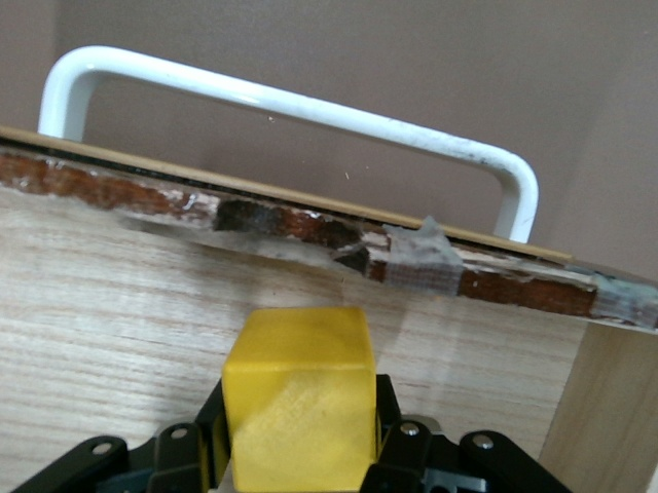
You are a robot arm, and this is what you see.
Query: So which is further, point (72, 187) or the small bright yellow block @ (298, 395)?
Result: The small bright yellow block @ (298, 395).
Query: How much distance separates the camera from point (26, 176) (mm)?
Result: The depth is 87 mm.
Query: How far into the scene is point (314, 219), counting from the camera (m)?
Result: Point (314, 219) sits about 0.105 m away.
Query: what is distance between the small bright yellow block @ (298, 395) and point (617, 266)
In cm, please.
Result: About 30.7 cm apart.
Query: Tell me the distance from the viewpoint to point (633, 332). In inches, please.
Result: It's roughly 6.5 in from the lens.
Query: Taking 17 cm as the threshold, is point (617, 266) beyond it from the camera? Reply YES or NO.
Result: YES
